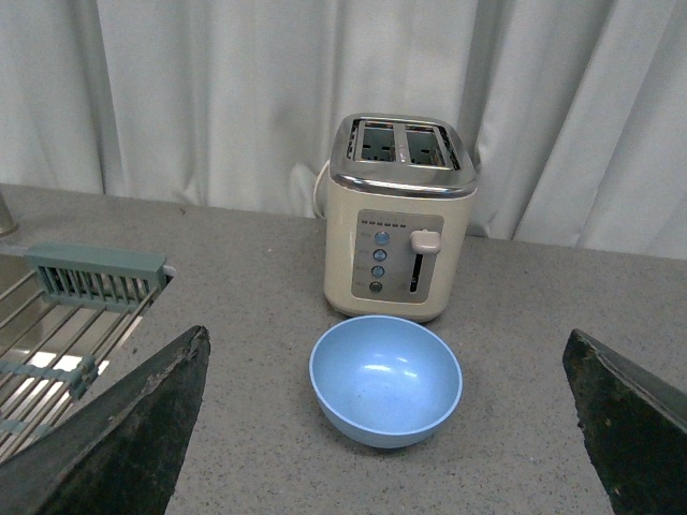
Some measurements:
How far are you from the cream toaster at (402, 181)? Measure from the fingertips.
about 0.321 metres

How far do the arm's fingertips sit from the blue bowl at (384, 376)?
about 0.345 metres

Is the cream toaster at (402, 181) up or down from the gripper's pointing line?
down

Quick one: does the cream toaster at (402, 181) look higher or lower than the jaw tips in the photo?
higher

